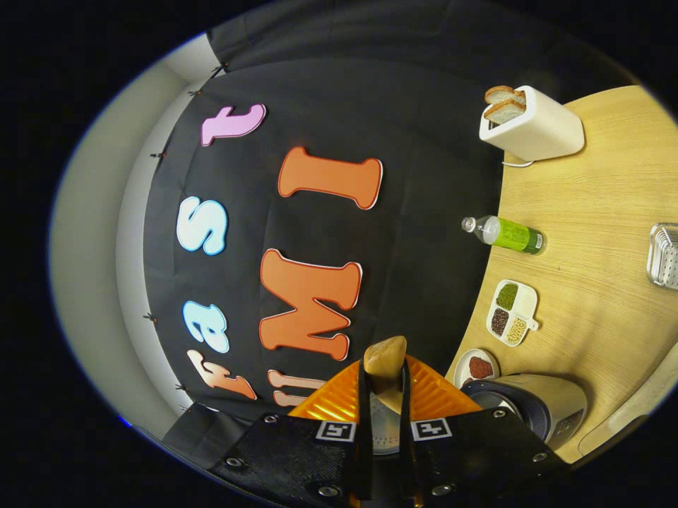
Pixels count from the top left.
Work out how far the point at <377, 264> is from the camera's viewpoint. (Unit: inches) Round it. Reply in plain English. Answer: The z-distance from the camera to the point at <377, 264> is 25 in.
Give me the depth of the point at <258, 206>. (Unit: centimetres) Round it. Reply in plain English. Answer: The point at <258, 206> appears at a camera distance of 64 cm.
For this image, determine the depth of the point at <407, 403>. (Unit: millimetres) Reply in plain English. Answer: Relative to the camera, the point at <407, 403> sits at a depth of 79 mm.
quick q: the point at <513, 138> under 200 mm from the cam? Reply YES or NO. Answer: NO
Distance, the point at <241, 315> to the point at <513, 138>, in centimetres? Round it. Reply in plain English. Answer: The actual distance between the point at <241, 315> and the point at <513, 138> is close to 93 cm.
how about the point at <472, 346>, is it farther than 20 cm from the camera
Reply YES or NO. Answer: YES
